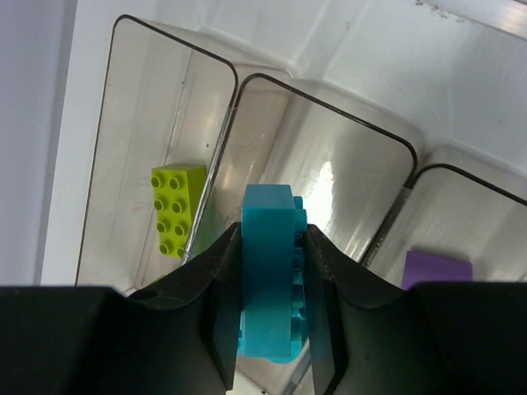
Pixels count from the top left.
Suppose the gripper grabbed at its current spot and missed the purple brick @ (423,267); from the camera's view, was the purple brick @ (423,267) to the left or right of the miss? right
If the camera image were flipped horizontally, on which side of the purple brick @ (423,267) would the lime green brick @ (177,183) appear, right or left? right
With y pointing up, when moving the mouse from the purple brick @ (423,267) to the lime green brick @ (177,183), is the vertical offset negative or positive? positive
In image coordinates where y increases downward, which object has the bigger y value: the lime green brick @ (177,183) or the purple brick @ (423,267)? the purple brick
Viewing the camera frame correctly, on which side of the gripper is the lime green brick @ (177,183), right or left? left
